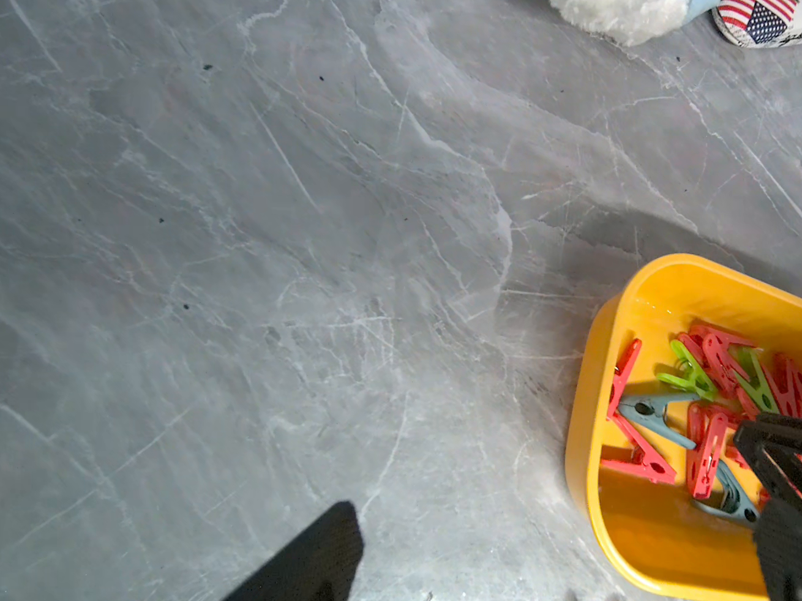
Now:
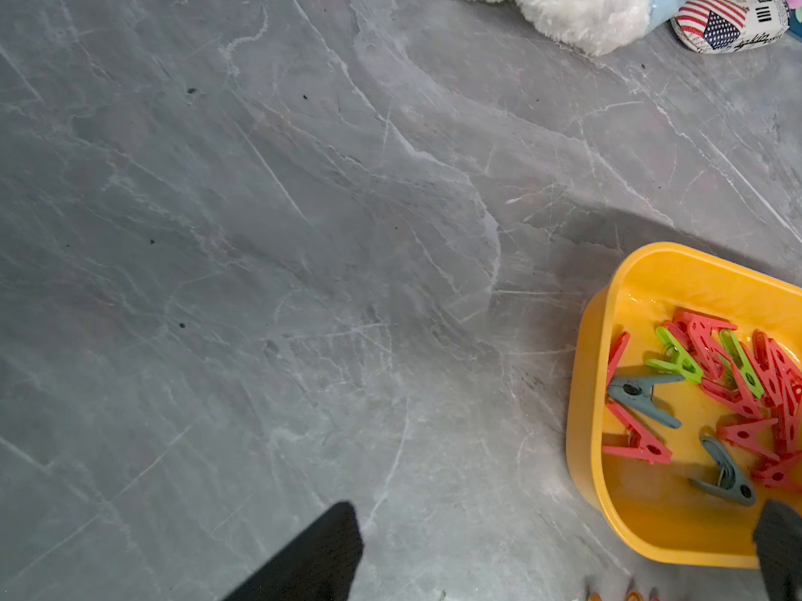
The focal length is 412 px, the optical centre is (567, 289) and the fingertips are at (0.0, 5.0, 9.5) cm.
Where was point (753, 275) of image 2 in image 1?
[777, 294]
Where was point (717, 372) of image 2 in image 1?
[731, 391]
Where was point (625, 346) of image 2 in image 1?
[636, 357]
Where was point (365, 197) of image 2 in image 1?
[376, 185]
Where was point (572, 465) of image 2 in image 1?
[569, 476]
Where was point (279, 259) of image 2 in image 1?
[286, 244]
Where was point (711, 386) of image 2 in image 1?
[723, 405]
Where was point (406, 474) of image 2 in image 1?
[400, 472]
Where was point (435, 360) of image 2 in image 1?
[437, 358]
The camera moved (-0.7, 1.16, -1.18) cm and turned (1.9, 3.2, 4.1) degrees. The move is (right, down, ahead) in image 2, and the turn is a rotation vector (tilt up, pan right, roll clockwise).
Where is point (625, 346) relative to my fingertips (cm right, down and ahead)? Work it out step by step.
In image 1: (636, 357)
Lens distortion: small
With the camera's turn undone = (636, 357) rotated by (-1.9, -3.2, -4.1) degrees = (618, 366)
Disparity in y = 366 - 346 = 20 px
Pixels from centre = 366 - 289 = 77 px
Depth = (focal length × move down - pixels from centre × move ahead) / disparity = (412 × 1.16 - 77 × (-1.18)) / 20 = (477.92 - (-90.86)) / 20 = 568.78 / 20 = 28.4 cm
Right of the camera ≈ 4.0 cm
Down from the camera ≈ 3.7 cm
Offset = (right, down, depth) - fingertips = (4.0, 3.7, 28.4) - (0.0, 5.0, 9.5) = (4.0, -1.3, 18.9) cm
Would closing now pinch that exact spot? no
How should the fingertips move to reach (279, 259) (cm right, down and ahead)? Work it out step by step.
In image 1: (286, 244)
Lens distortion: small
With the camera's turn undone = (286, 244) rotated by (-1.9, -3.2, -4.1) degrees = (249, 278)
Disparity in x = 249 - 279 = -30 px
Pixels from centre = 249 - 567 = -318 px
Depth = (focal length × move right - pixels from centre × move ahead) / disparity = (412 × (-0.7) - (-318) × (-1.18)) / (-30) = (-288.4 - 375.24) / (-30) = -663.64 / (-30) = 22.1 cm
Right of the camera = (x - centre x) × depth / focal length = (279 - 567) × 22.1 / 412 = -15.4 cm
Down from the camera = (y - centre y) × depth / focal length = (259 - 289) × 22.1 / 412 = -1.6 cm
Offset = (right, down, depth) - fingertips = (-15.4, -1.6, 22.1) - (0.0, 5.0, 9.5) = (-15.4, -6.6, 12.6) cm
Would closing now pinch that exact spot? no
